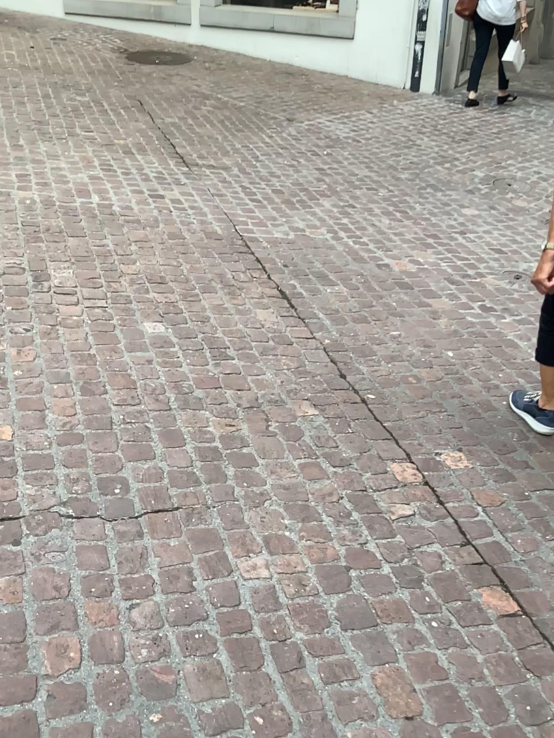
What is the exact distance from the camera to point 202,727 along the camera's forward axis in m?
1.61

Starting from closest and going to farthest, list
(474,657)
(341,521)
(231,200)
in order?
(474,657), (341,521), (231,200)

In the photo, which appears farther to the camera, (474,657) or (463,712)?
(474,657)

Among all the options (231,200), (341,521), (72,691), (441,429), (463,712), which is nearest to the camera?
(72,691)

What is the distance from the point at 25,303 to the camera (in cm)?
316

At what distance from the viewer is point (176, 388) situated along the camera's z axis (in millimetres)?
2772

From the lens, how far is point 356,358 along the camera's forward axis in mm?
3204

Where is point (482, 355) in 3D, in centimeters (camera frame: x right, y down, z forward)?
(88, -6, 340)

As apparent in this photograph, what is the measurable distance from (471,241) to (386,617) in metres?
3.15

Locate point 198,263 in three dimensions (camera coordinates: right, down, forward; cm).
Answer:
(-38, -51, 382)

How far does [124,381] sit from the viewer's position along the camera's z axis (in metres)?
2.75

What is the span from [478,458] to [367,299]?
4.17ft

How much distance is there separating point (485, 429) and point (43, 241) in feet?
7.29

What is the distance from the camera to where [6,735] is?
1.51m

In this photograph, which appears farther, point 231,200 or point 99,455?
point 231,200

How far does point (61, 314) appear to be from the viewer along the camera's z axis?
3117 mm

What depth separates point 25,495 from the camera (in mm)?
2151

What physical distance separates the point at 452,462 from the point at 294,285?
144 cm

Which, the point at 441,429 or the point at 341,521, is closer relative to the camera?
the point at 341,521

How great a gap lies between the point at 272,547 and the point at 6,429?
916mm

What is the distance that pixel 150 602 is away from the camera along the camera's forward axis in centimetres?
189

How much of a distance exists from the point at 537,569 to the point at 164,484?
1.09 m

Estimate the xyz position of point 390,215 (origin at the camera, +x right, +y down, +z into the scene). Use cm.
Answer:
(69, -94, 489)
